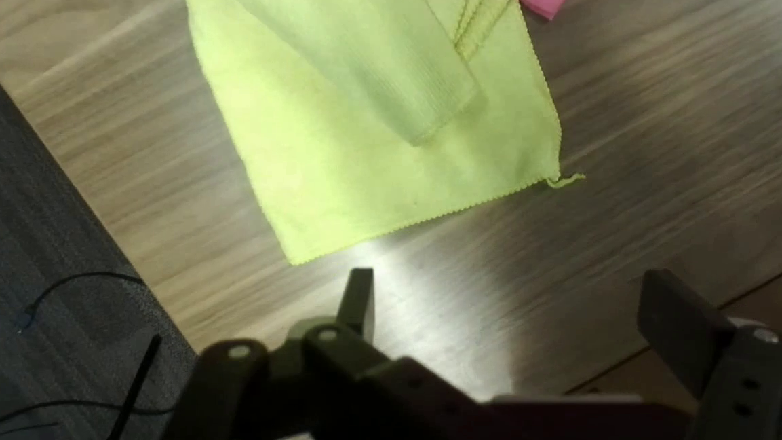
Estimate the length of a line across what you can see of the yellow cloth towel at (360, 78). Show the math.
Real size ≈ 15.7 cm
Edge pixels: (225, 120), (526, 29)
Size in the image = √((526 − 225)² + (120 − 29)²) = 314 px
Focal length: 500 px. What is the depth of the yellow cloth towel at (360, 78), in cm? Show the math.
Distance from the camera = focal length × real size / size in the image = 500 × 15.7 / 314 = 25.0 cm
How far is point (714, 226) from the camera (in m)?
0.276
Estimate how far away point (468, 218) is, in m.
0.272
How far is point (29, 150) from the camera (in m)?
0.972
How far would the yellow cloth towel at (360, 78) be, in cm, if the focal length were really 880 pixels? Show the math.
Distance from the camera = focal length × real size / size in the image = 880 × 15.7 / 314 = 44.0 cm
